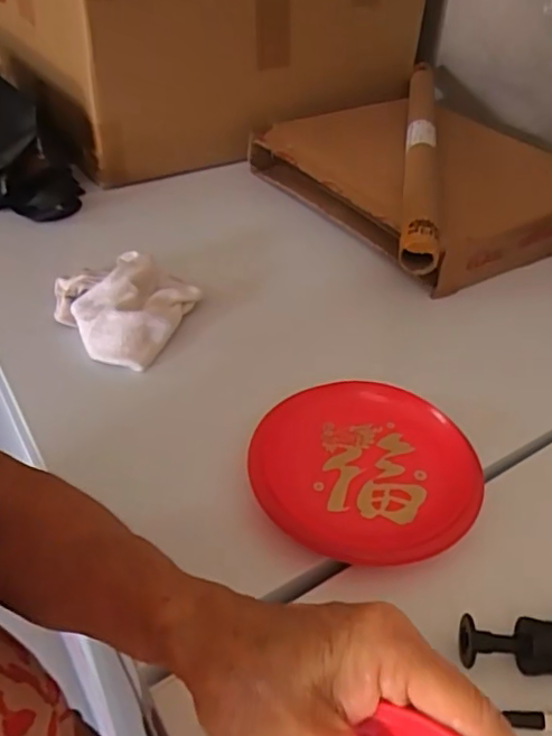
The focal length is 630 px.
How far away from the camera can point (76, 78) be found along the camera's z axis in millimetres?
743

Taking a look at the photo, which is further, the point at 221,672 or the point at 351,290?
the point at 351,290

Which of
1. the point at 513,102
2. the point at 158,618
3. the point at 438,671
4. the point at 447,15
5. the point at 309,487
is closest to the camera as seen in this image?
the point at 438,671

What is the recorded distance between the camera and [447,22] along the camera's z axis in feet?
3.540

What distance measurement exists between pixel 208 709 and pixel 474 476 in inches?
11.28

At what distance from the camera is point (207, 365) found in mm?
648

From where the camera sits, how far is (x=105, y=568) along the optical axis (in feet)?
0.925

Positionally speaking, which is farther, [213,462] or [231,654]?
[213,462]

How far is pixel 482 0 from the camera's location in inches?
39.43

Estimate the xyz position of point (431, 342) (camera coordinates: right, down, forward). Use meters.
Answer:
(0.157, -0.026, 0.631)

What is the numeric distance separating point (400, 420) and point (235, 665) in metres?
0.298

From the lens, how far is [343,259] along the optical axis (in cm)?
72.2

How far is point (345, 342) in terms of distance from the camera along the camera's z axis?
66.2 cm

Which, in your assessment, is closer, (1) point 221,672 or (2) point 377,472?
(1) point 221,672

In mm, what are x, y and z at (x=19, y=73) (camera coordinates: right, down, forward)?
(-376, -434, 931)

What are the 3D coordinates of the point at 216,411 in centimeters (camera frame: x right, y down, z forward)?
(-6.2, 4.5, 67.5)

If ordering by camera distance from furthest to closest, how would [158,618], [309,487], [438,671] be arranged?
[309,487]
[158,618]
[438,671]

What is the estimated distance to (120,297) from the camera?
0.576 m

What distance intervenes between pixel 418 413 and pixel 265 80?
581mm

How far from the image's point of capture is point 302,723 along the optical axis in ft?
0.691

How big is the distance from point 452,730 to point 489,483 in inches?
11.60

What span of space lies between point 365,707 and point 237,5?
31.75 inches

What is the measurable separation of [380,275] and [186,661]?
535 mm
